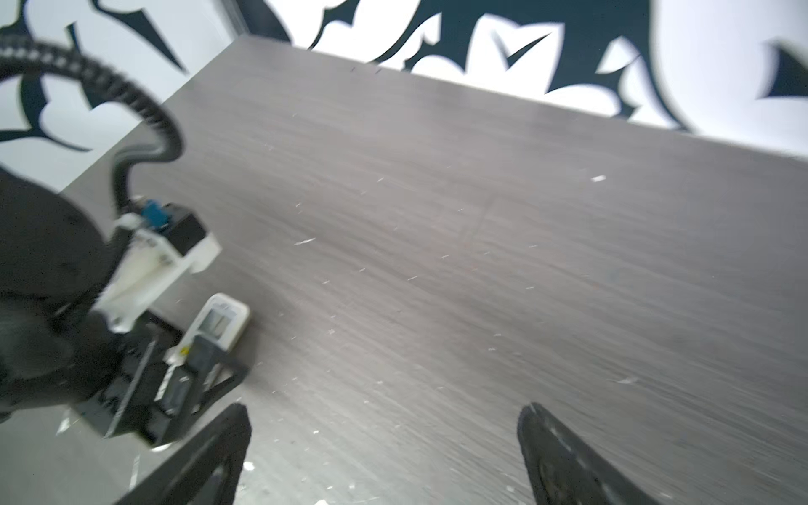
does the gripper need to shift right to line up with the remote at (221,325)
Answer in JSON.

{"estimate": false}

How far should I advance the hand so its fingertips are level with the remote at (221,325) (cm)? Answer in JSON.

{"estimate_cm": 16.3}

